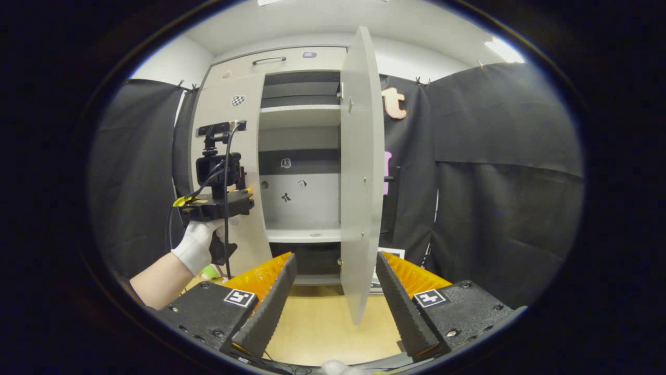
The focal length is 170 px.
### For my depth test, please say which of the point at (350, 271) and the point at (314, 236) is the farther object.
point at (314, 236)

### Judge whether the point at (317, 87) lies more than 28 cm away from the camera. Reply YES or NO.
YES

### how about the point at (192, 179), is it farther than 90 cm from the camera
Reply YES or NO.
NO

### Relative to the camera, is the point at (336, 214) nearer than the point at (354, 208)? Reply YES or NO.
NO

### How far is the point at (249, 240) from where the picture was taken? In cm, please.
47.4

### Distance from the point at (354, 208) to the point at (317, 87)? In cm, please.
54.6

